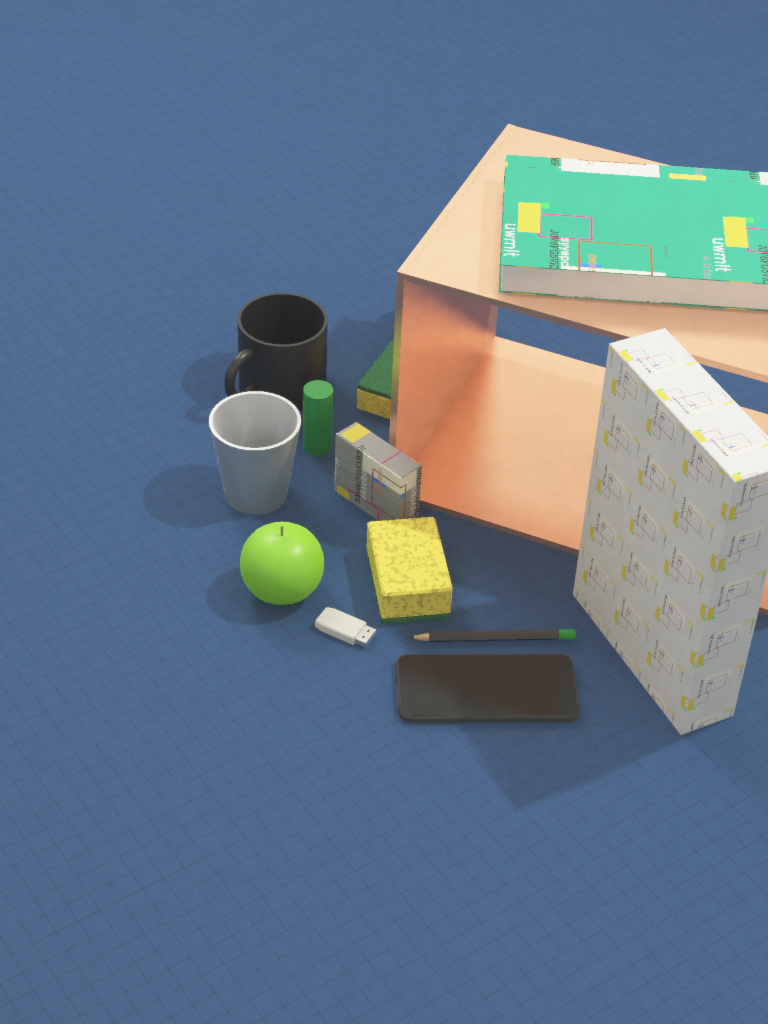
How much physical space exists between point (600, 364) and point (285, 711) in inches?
22.15

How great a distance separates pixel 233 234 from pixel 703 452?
0.821 m

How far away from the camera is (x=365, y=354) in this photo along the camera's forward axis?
6.266 ft

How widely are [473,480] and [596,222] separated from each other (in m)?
0.288

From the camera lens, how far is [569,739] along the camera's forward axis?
154.2 cm

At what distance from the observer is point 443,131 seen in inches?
87.85

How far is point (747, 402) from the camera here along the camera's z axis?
1874 mm

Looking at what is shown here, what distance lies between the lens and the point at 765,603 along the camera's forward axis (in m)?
1.657

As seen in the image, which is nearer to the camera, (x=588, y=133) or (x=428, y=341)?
(x=428, y=341)

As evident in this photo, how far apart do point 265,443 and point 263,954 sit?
53.4cm

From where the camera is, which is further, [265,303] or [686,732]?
[265,303]

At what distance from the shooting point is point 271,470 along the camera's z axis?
66.39 inches

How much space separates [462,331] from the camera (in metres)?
1.806

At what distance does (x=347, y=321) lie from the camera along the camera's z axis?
1.950 metres

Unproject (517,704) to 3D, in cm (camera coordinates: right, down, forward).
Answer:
(11.0, 15.9, 155.7)

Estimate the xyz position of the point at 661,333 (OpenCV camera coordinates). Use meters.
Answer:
(0.219, -0.141, 1.488)

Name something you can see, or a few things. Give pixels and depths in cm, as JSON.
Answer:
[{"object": "pencil", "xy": [497, 635], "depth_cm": 161.6}, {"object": "mug", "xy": [277, 360], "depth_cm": 179.4}]

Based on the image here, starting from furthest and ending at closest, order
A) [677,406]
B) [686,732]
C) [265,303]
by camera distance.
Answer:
[265,303], [686,732], [677,406]
